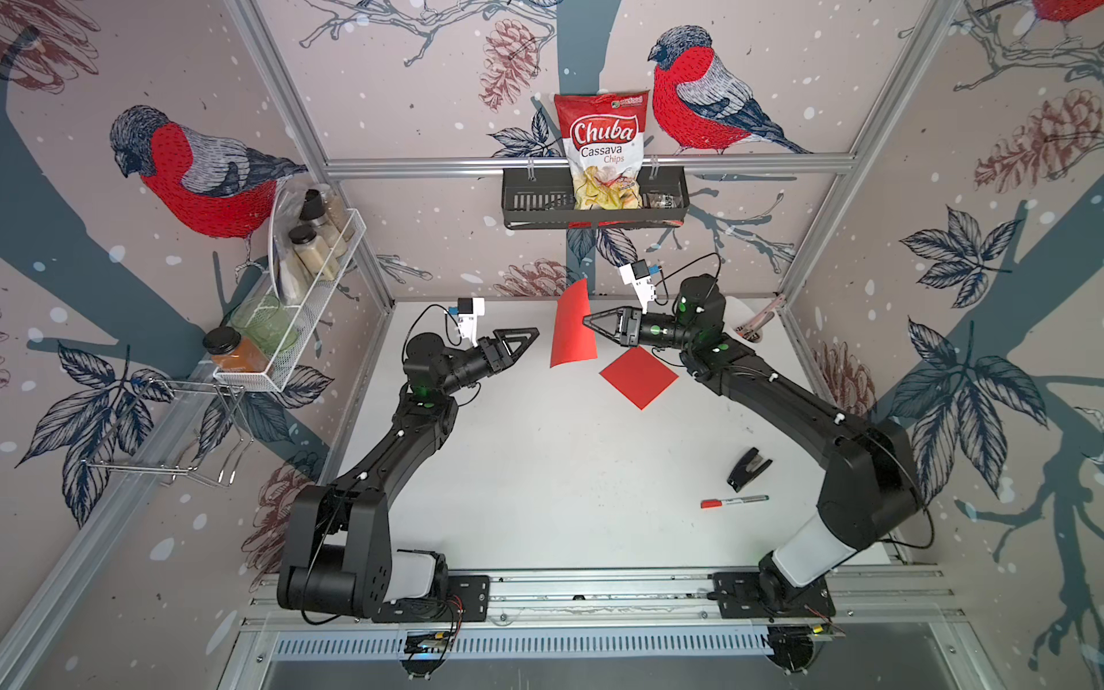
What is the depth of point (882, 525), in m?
0.459
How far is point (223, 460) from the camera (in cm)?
63.2
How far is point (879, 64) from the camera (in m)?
0.818
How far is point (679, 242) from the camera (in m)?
1.172
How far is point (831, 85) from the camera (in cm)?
85.3
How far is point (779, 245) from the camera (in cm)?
118.9
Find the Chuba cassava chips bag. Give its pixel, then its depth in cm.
(603, 130), 80.9 cm
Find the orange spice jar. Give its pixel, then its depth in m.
(230, 351), 0.606 m
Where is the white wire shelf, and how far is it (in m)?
(275, 336), 0.671 m
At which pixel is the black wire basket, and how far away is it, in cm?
(533, 198), 95.6 cm
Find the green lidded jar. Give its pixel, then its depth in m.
(263, 321), 0.733 m
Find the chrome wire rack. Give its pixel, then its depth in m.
(191, 432), 0.654 m
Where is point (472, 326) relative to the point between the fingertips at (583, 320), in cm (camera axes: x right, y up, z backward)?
-19.2, -1.0, 1.0
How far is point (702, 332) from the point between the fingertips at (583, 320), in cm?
20.4
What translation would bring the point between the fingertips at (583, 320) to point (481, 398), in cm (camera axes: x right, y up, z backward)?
-17.8, -13.7, 0.6
